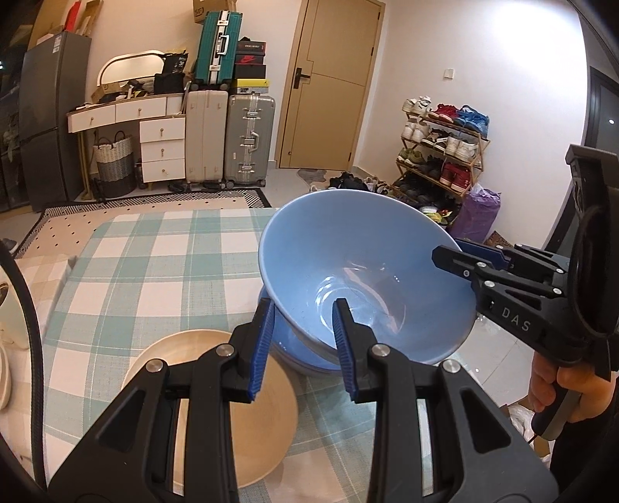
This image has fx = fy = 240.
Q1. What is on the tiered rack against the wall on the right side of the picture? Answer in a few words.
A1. Pairs of shoes

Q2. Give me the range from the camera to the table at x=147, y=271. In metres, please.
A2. That's 0.47 metres.

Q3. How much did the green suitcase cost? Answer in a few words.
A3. Can't tell from the photo

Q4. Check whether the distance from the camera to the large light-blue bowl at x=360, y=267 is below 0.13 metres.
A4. no

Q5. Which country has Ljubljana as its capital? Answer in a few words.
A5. Slovenia

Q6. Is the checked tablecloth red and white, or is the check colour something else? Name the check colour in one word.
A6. Green

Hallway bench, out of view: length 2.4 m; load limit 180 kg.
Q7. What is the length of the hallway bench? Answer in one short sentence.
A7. The hallway bench is 2.4 m long.

